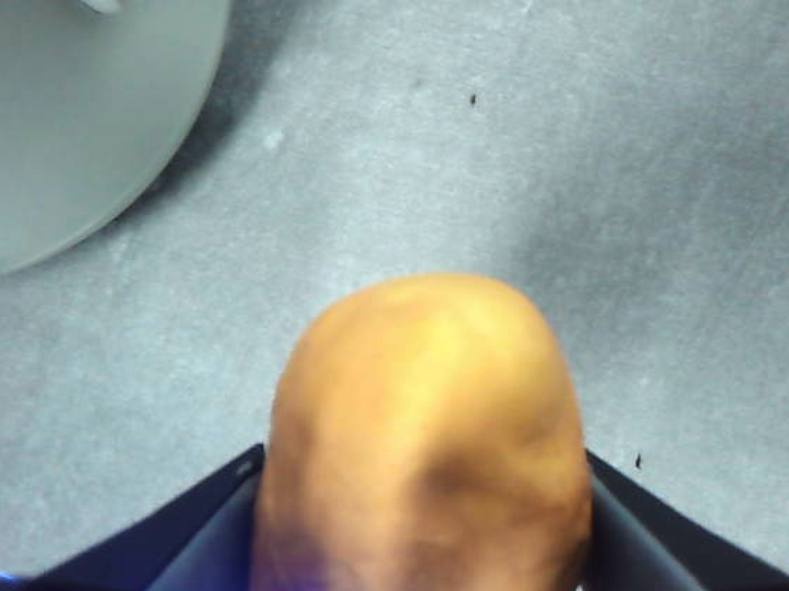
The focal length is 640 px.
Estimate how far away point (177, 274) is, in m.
0.279
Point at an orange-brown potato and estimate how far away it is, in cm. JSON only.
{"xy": [426, 494], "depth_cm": 8.5}
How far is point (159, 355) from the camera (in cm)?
27.9
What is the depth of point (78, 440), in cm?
28.1
